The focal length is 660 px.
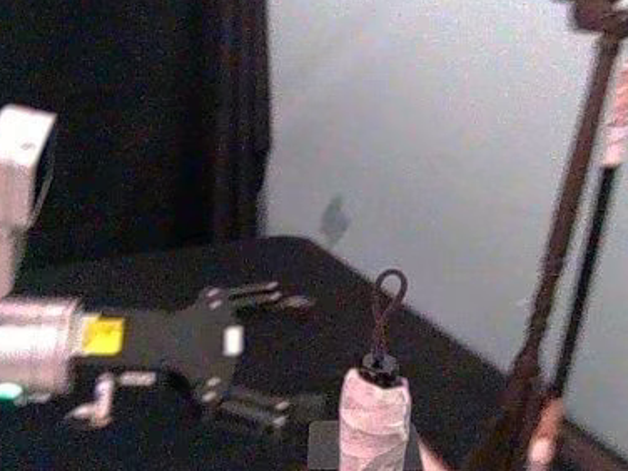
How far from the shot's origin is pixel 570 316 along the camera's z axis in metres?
0.351

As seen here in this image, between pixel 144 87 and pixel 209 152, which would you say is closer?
pixel 144 87

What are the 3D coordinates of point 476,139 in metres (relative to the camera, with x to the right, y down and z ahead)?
(0.159, -0.094, 0.637)

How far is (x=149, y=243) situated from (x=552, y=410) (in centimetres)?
76.0

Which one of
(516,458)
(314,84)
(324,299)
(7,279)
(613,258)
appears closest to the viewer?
(7,279)

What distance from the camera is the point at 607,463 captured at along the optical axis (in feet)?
1.175

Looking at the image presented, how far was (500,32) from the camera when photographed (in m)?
0.590

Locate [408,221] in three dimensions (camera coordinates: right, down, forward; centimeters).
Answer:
(10.8, -1.6, 74.9)

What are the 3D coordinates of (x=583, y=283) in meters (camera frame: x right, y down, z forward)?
(0.143, 0.025, 0.343)

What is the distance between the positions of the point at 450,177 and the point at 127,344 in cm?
39.9

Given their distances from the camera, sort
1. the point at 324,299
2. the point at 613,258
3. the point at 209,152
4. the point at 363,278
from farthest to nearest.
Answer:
the point at 209,152, the point at 363,278, the point at 324,299, the point at 613,258

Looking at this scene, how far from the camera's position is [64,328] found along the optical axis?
0.385m

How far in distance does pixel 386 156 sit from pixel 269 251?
221mm

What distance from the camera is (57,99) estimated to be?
0.885m

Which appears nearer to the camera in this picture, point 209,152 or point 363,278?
point 363,278

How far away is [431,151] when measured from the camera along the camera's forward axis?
0.697 metres

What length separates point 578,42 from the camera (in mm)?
519

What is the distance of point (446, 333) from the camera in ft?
2.330

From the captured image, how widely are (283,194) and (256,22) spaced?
25.6 cm

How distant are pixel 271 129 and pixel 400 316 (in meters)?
0.404

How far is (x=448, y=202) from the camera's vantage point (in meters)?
0.687

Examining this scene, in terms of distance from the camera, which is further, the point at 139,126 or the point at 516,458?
the point at 139,126

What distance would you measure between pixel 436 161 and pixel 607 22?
377 mm
